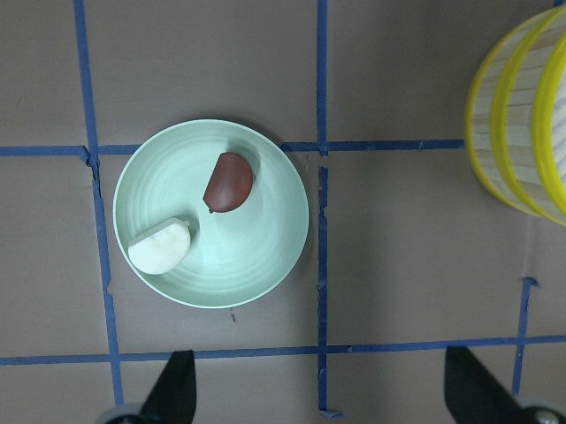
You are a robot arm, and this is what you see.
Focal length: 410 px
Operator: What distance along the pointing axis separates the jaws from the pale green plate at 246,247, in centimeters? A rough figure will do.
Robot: about 30 cm
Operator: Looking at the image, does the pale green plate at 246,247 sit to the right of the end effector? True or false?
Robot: false
